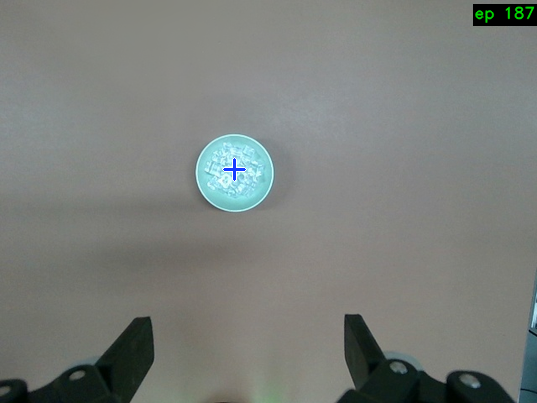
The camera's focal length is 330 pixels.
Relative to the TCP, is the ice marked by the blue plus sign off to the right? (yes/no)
no
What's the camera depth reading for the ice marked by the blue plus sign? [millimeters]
586
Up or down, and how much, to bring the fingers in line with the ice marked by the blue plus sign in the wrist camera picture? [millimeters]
up by 71
